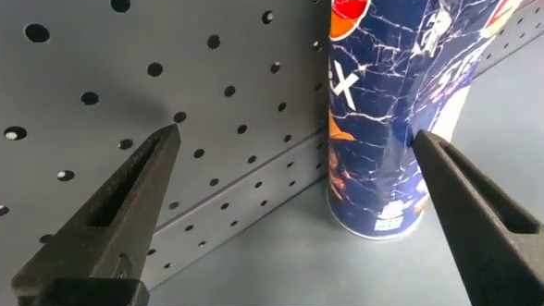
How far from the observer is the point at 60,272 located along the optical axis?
67 millimetres

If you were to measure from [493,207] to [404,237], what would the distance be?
0.406 feet

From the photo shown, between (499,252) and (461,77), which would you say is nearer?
(499,252)

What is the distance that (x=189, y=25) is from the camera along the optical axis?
11.0cm

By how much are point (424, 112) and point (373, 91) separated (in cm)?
2.6

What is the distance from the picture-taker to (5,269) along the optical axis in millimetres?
126

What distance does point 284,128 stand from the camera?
0.177 meters

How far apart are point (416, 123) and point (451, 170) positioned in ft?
0.122

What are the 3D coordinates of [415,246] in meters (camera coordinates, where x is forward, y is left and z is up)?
(0.198, -0.095, -0.062)

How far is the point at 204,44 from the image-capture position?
0.389ft

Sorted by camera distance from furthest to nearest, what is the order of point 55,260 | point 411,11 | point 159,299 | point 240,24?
point 159,299 → point 240,24 → point 411,11 → point 55,260

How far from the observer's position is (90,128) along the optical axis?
11.2cm

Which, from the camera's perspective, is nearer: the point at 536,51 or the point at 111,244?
the point at 111,244

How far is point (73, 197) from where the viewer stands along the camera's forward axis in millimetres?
125

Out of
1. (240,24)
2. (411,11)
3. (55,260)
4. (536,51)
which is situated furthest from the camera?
(536,51)

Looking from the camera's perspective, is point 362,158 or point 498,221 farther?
point 362,158

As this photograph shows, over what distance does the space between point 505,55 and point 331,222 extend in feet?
0.857

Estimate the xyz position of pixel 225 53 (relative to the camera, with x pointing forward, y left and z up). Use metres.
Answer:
(0.126, 0.019, 0.041)

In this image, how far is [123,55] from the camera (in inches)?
4.08

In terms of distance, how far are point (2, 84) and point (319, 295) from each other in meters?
0.179

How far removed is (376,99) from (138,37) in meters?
0.093

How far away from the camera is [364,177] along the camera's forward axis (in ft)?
0.529

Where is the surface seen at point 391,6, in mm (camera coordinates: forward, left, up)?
(98, -39, 48)
